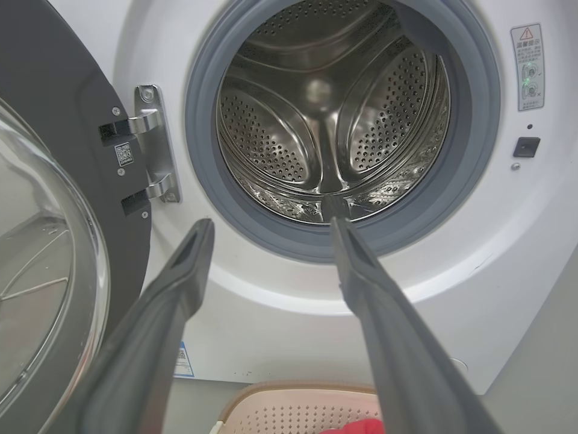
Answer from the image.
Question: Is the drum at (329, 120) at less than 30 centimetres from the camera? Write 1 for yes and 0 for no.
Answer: 0

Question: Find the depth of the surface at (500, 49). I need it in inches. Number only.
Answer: 10.9

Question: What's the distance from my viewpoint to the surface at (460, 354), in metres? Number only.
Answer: 0.482

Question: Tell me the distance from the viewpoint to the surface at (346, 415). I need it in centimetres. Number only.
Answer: 46.1

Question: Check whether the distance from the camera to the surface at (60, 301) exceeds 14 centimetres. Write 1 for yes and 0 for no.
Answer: 1

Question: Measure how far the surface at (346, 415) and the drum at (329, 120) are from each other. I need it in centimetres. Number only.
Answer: 57.2

